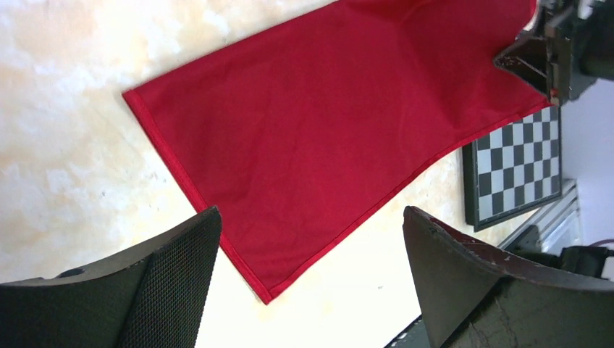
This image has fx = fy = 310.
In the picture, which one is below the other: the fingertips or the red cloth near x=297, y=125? the fingertips
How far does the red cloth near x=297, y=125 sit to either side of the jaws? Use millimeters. left by 16 millimeters
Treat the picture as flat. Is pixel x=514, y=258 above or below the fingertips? below
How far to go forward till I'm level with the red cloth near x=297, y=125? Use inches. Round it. 7 inches
